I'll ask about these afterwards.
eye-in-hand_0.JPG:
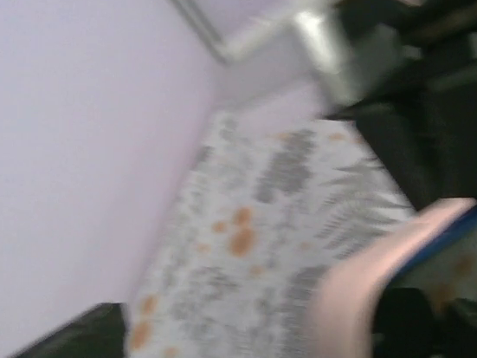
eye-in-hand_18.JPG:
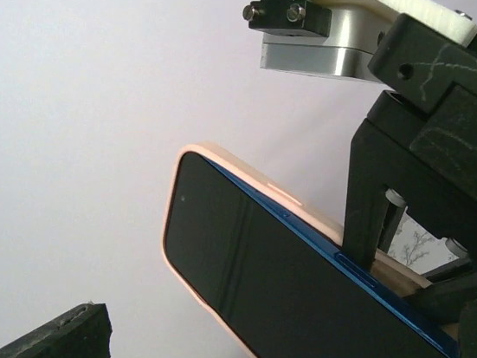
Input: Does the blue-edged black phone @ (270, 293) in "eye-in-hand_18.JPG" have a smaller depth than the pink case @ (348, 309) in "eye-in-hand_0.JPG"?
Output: No
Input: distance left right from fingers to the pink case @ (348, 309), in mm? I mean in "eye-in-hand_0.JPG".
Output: 14 mm to the right
